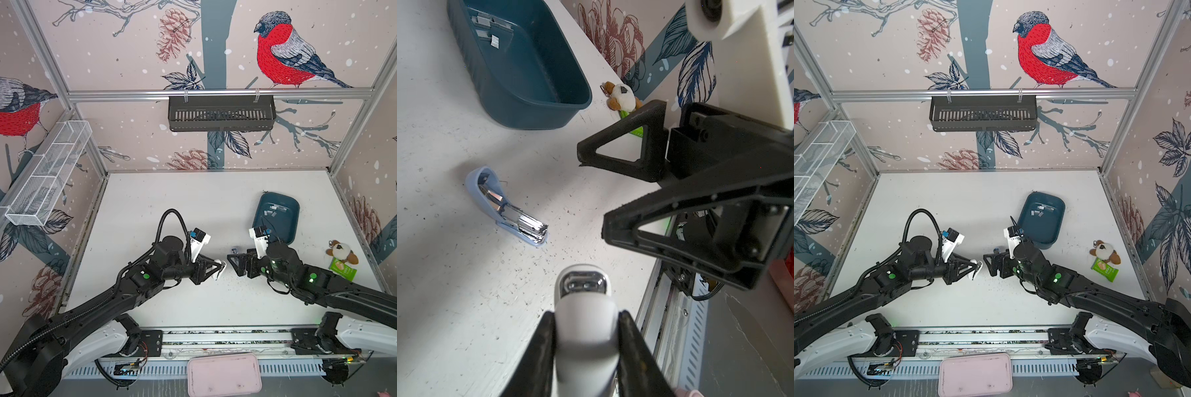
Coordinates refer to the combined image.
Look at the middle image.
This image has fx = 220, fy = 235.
the staples at pixel (489, 25) lateral displacement from the gripper axis (cm; use signs: + is right):
-15.1
left-right and up-down from the tool axis to the teal tray at pixel (502, 96) (cm; use signs: + is right and up):
[-9.2, 6.5]
the staples at pixel (489, 25) approach depth from the gripper tips (cm):
38.4
the teal tray at pixel (502, 96) along-axis offset from fingertips (cm):
21.9
the blue stapler at pixel (506, 209) left-right relation to gripper:
left
wrist image vertical delta from the gripper axis to the staples at pixel (489, 25) (cm; use signs: + is up):
15.4
